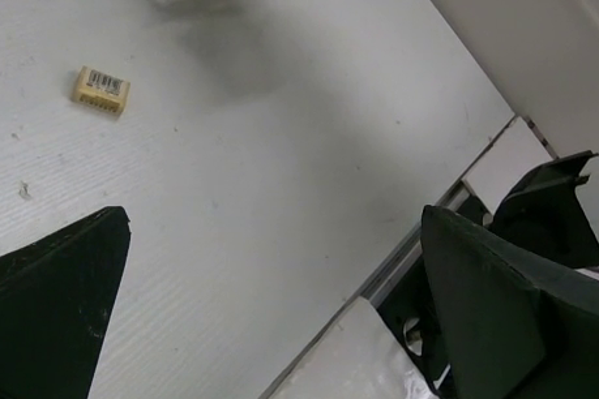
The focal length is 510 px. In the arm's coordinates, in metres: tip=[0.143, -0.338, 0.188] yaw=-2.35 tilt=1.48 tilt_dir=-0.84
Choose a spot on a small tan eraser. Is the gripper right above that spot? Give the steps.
Small tan eraser: pixel (101, 89)
Spot straight below the gripper: (104, 341)
Offset right in the image ≈ -0.035 m
Offset up in the image ≈ 0.151 m
Image right, in the arm's axes = (cos(yaw), sin(yaw)) = (cos(-2.35), sin(-2.35)) = (-0.703, -0.711)
Image up, in the arm's axes = (-sin(yaw), cos(yaw)) = (0.711, -0.703)
Move = offset right × image right + offset up × image up = -0.035 × (-0.703, -0.711) + 0.151 × (0.711, -0.703) = (0.132, -0.081) m
New position = tip + move = (0.143, -0.338) + (0.132, -0.081) = (0.275, -0.419) m
Length of the move = √(0.132² + (-0.081)²) = 0.155 m
Lined up (within 0.02 m)? 0.155 ≥ 0.02, so no
